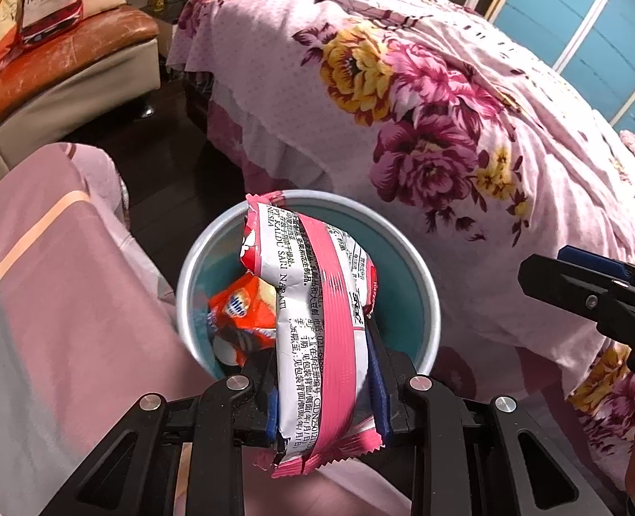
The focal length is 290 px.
Query: Which one is deeper in the image, point x=150, y=155 or point x=252, y=36?
Result: Point x=150, y=155
Query: Can you tell me whether point x=499, y=419 or point x=473, y=211 is closer to the camera?
Result: Point x=499, y=419
Query: Let me check the distance from point x=385, y=387 to point x=150, y=155. Give it in metres.
Result: 1.058 meters
